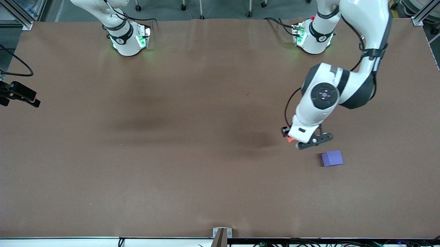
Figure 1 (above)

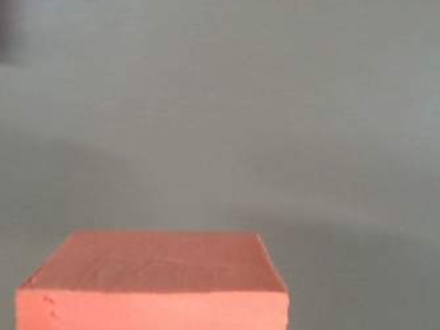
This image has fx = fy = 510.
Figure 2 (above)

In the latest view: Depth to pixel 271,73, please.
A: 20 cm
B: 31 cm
B

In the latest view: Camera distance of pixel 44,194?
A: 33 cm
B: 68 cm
A

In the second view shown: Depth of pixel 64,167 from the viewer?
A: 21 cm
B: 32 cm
B

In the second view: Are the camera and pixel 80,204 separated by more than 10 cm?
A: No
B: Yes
B

